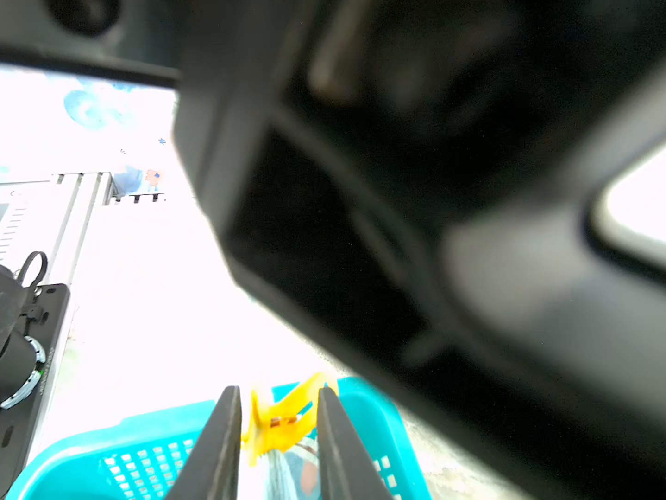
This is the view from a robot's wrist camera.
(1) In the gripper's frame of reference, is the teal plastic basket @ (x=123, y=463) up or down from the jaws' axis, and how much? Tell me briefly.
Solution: 15.9 cm down relative to the gripper axis.
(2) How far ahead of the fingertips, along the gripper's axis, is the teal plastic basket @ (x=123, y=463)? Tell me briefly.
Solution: About 6.6 cm.
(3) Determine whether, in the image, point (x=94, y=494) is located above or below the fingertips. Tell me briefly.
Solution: In the image, point (x=94, y=494) is below the fingertips.
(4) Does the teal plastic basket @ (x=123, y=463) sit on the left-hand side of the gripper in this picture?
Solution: Yes
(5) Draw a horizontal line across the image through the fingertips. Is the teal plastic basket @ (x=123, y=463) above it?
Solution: No.
